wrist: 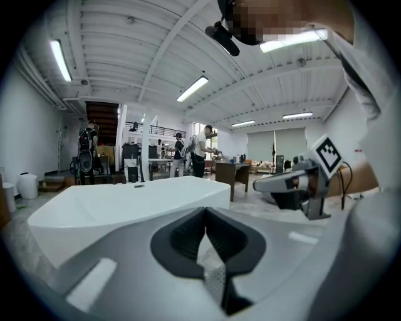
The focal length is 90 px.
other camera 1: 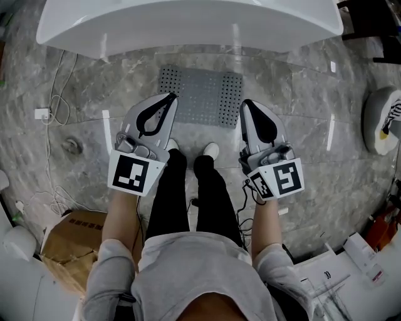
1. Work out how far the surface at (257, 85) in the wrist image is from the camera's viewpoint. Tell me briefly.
I'd estimate 1.93 metres.
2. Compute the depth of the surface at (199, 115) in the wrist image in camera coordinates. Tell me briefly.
Looks like 4.08 metres.
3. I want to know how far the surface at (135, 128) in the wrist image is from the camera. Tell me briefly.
6.52 metres from the camera.
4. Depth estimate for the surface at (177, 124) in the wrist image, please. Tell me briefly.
The depth is 6.76 metres.
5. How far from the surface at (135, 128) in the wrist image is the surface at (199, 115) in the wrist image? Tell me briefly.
It comes to 5.85 metres.
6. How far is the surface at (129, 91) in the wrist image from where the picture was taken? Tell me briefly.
Approximately 2.01 metres.
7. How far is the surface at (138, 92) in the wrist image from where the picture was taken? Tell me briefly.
Somewhere near 2.16 metres.
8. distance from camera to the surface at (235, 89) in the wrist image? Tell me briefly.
It's roughly 2.00 metres from the lens.
